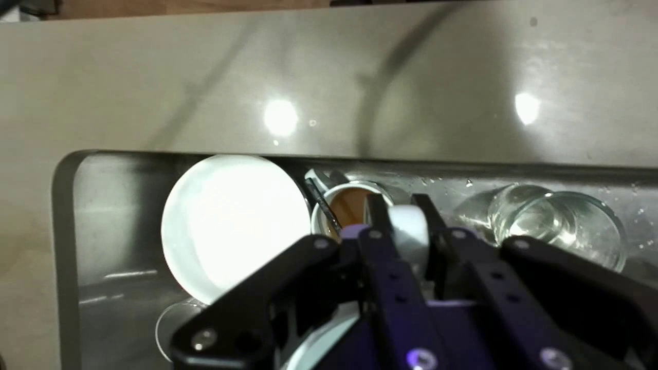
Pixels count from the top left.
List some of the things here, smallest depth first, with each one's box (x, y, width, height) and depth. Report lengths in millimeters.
metal sink: [52, 152, 606, 218], 367 mm
white mug: [304, 169, 89, 67], 385 mm
white plate: [161, 155, 149, 149], 396 mm

